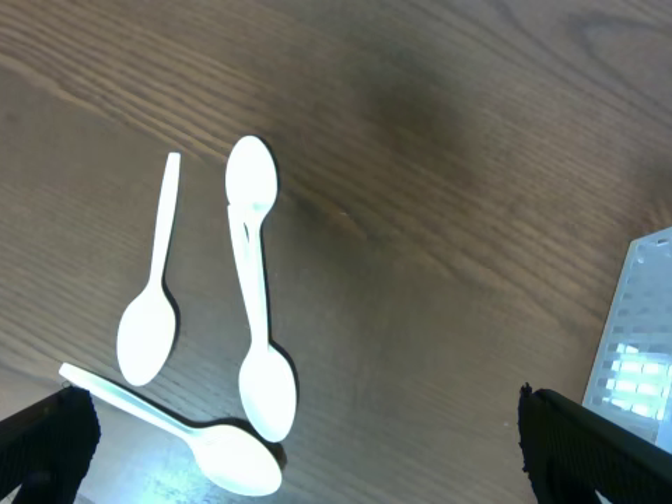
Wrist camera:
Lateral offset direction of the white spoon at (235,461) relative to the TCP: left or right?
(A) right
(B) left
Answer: (B)
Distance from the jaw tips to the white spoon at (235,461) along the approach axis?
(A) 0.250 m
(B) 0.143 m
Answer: (B)
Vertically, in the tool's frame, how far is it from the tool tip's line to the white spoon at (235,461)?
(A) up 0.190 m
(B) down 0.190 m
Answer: (B)
